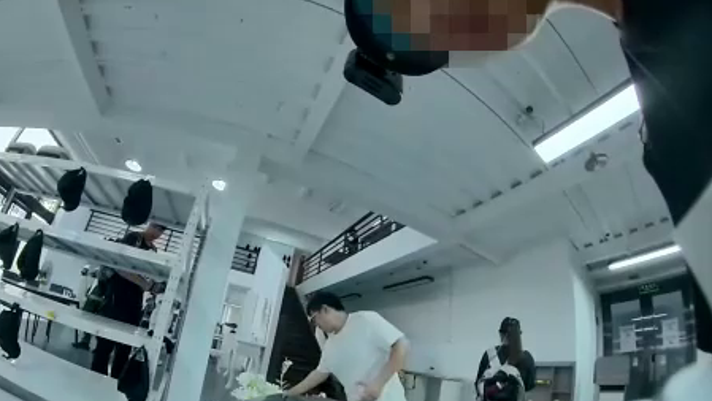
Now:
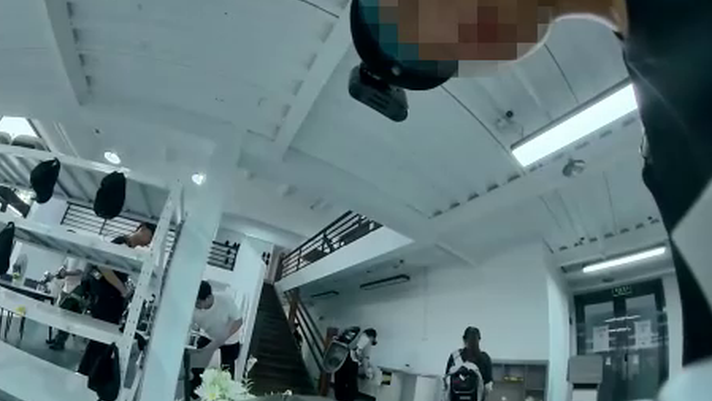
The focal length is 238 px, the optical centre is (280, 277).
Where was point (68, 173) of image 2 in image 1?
[95, 182]
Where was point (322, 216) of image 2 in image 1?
[343, 218]
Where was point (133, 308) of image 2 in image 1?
[162, 312]
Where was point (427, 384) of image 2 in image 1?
[452, 387]
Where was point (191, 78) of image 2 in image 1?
[209, 86]
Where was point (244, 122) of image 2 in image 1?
[264, 127]
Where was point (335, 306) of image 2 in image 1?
[358, 309]
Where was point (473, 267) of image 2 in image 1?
[497, 266]
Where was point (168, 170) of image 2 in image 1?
[189, 176]
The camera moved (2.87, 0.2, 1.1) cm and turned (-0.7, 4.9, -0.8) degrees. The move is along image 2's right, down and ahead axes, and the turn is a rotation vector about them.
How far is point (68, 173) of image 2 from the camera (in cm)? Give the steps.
Match in image 1: (95, 182)
Lens distortion: too large to triangulate
Estimated depth ≈ 114.2 cm
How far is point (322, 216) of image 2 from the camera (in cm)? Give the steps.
Match in image 1: (343, 218)
Lens distortion: small
Corrected for the turn = (343, 218) rotated by (0.7, -4.9, 0.8) degrees = (323, 217)
Disparity in x = 323 - 322 = 1 px, too small to triangulate
Estimated depth ≈ 539.9 cm
